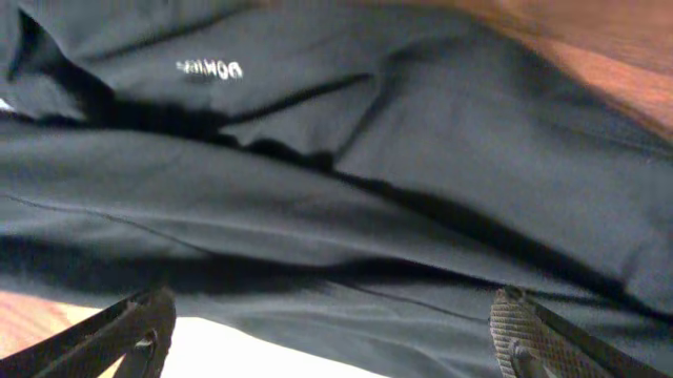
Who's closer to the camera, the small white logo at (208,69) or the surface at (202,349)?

The small white logo at (208,69) is nearer.

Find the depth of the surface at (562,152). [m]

The camera is 0.148 metres from the surface at (562,152).

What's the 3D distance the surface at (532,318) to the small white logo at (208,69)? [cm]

About 18.2 centimetres apart.

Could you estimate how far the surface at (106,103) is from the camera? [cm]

I'd estimate 21.1 centimetres.

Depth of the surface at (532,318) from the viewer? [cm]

Its depth is about 7.6 centimetres.

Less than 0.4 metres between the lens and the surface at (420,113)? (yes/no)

yes

